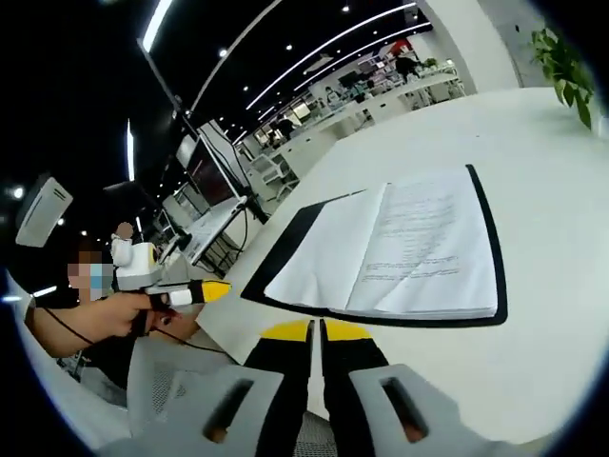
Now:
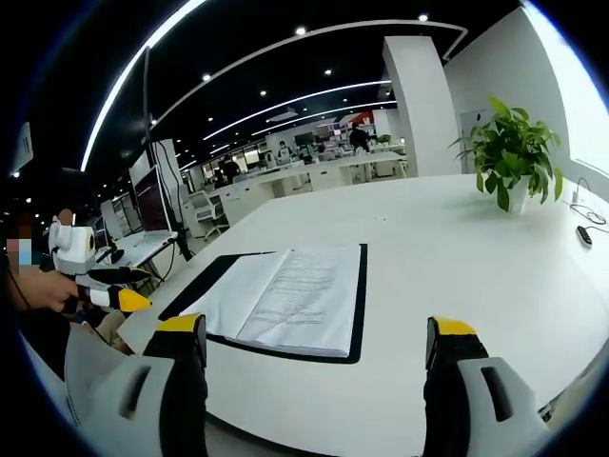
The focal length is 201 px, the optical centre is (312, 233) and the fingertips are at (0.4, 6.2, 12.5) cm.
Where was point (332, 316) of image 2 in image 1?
[470, 259]
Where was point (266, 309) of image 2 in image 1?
[380, 262]
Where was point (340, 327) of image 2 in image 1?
[484, 273]
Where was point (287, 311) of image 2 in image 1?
[409, 261]
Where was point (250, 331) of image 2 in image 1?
[365, 297]
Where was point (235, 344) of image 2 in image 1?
[344, 316]
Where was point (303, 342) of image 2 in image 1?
[440, 302]
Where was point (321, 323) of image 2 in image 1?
[458, 271]
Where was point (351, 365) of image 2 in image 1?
[500, 326]
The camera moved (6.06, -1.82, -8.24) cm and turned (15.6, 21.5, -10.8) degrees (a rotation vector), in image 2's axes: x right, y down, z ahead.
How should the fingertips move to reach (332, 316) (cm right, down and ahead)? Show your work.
Same point in image 1: (470, 259)
Lens distortion: too large to triangulate
Depth by eye: about 28.9 cm
Right of the camera: about 3.0 cm
Down from the camera: about 12.8 cm
From the fingertips = (right, down, depth) - fingertips = (3.0, 12.8, 28.9) - (0.4, 6.2, 12.5) = (2.6, 6.6, 16.4) cm
Between the fingers? no
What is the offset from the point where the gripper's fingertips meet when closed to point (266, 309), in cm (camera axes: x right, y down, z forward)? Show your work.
Same point in image 1: (380, 262)
Lens distortion: too large to triangulate
Depth by eye: about 34.0 cm
Right of the camera: about -8.3 cm
Down from the camera: about 14.0 cm
From the fingertips = (right, down, depth) - fingertips = (-8.3, 14.0, 34.0) - (0.4, 6.2, 12.5) = (-8.7, 7.8, 21.5) cm
Between the fingers? no
